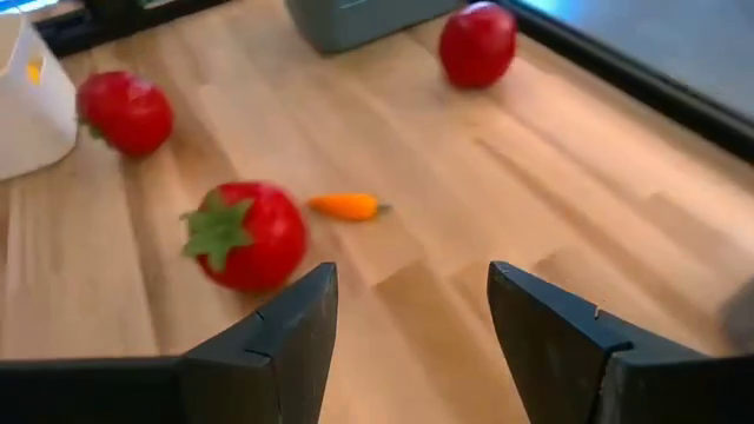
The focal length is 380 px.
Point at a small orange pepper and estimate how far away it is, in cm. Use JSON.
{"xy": [351, 206], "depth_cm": 27.0}
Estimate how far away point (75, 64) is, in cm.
44.7
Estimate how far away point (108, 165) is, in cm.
33.3
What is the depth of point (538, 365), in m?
0.079
